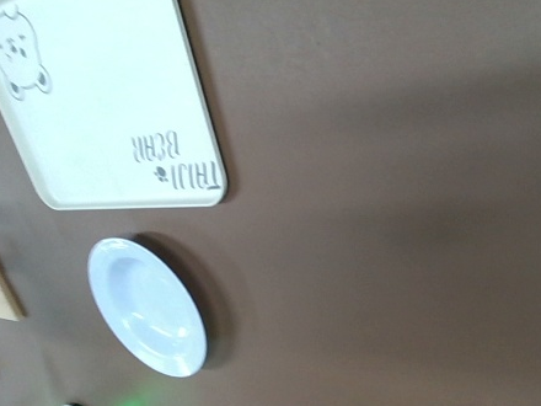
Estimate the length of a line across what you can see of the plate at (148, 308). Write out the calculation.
True size ≈ 21.9 cm
Opposite edges: (101, 241), (193, 373)
Size in the image = √((193 - 101)² + (373 - 241)²) = 161 px
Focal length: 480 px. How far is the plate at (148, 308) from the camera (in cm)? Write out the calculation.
Depth = focal length · true size / size in the image = 480 · 21.9 / 161 = 65.3 cm
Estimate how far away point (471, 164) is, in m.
0.380
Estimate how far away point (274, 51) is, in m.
0.424
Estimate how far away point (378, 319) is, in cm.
49.9
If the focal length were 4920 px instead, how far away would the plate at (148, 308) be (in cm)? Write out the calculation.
Depth = focal length · true size / size in the image = 4920 · 21.9 / 161 = 669.2 cm
